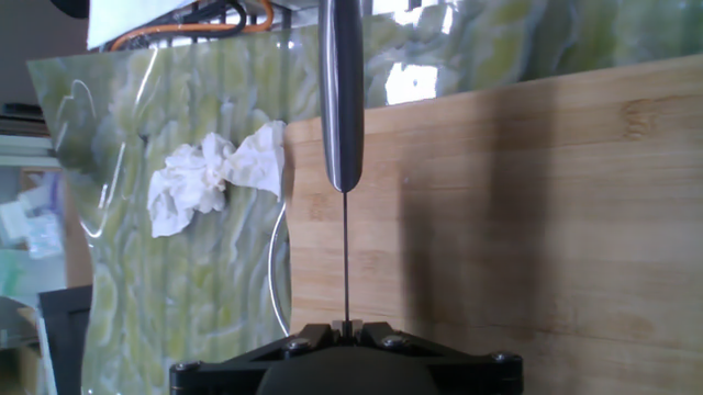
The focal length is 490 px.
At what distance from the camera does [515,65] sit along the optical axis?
0.980 feet

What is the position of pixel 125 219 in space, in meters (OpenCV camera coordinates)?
(-0.254, 0.030, 0.553)

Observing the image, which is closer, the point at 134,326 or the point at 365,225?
the point at 365,225

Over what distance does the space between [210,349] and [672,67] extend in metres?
0.43

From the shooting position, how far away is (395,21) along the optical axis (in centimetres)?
34.8

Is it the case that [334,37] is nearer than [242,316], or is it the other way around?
[334,37]

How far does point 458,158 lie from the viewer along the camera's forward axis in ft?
0.99

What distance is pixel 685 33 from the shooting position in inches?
9.78

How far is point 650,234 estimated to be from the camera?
0.24 meters

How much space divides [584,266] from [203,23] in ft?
1.27

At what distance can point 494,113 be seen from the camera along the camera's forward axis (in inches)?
11.39

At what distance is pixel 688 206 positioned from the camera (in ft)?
0.77

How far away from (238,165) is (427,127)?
18.0 cm

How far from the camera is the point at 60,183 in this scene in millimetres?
1530

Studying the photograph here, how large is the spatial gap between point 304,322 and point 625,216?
231mm

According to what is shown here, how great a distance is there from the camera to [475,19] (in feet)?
1.03

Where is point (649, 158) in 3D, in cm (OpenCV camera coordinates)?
(14.4, -1.7, 24.4)

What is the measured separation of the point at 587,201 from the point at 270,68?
0.27 m

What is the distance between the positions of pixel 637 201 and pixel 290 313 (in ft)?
0.88

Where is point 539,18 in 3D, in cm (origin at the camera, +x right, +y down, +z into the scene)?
(10.8, -10.2, 29.1)

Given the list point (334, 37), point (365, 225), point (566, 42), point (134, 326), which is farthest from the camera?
point (134, 326)

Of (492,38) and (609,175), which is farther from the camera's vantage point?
(492,38)

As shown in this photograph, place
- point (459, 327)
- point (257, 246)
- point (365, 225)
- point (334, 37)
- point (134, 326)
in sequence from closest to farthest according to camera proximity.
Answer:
1. point (334, 37)
2. point (459, 327)
3. point (365, 225)
4. point (257, 246)
5. point (134, 326)
